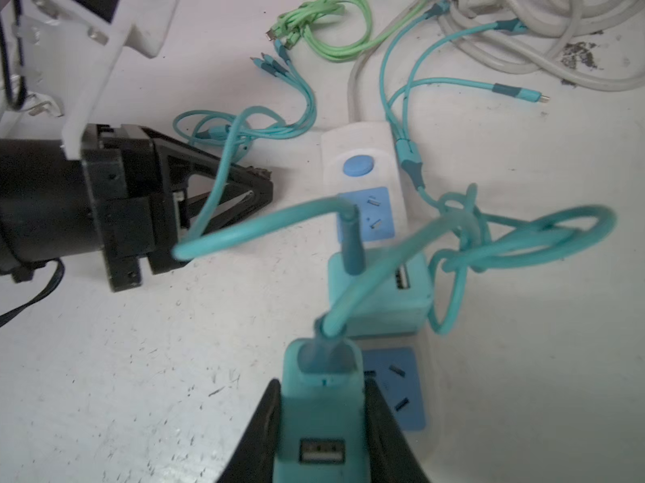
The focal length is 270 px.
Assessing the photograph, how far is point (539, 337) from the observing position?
0.154 metres

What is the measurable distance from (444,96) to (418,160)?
0.252ft

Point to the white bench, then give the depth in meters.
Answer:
[104,376], 0.195 meters

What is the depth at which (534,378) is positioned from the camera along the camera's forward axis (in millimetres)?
148

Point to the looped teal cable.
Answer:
[255,228]

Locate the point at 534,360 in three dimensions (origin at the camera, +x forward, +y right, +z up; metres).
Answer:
(0.150, 0.117, -0.062)

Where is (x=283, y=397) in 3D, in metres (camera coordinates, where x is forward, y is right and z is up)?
(0.073, -0.010, -0.039)

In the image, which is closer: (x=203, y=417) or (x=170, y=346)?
(x=203, y=417)

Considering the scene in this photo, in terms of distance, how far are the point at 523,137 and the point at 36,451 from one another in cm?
39.7

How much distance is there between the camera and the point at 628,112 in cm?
18.8

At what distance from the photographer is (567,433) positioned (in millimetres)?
138

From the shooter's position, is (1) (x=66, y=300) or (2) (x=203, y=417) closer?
(2) (x=203, y=417)

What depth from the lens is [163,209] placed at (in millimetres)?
138

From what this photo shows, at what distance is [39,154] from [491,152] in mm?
265

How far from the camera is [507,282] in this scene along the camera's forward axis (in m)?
0.166

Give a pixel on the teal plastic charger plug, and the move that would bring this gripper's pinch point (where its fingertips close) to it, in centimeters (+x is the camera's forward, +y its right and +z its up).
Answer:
(322, 422), offset (-2.5, 0.1, 0.6)

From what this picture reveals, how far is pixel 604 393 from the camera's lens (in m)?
0.140

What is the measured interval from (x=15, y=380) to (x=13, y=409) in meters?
0.019

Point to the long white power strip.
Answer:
(355, 140)

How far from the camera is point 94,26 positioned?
117mm

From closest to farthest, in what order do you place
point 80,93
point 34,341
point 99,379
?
point 80,93, point 99,379, point 34,341
